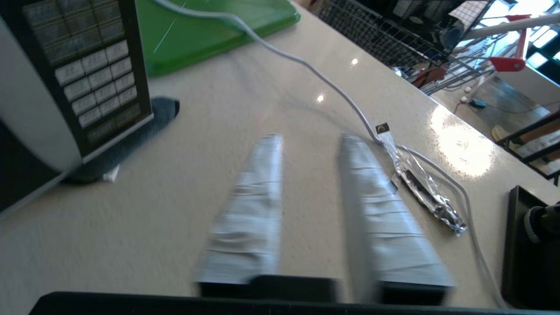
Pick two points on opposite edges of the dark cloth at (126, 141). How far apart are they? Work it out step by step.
Actual span: about 16.1 cm
Opposite edges: (81, 183), (172, 99)
Span in the image = sqrt((172 - 81)^2 + (183 - 99)^2) = 124 px
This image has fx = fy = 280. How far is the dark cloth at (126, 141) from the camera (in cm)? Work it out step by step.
Distance = focal length * actual span / span in the image = 280 * 16.1 / 124 = 36.4 cm
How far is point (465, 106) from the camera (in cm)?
224.6
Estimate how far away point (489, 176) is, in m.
0.549
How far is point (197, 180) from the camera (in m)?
0.381
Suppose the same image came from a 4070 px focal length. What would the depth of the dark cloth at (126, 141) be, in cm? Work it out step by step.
Distance = focal length * actual span / span in the image = 4070 * 16.1 / 124 = 528.4 cm
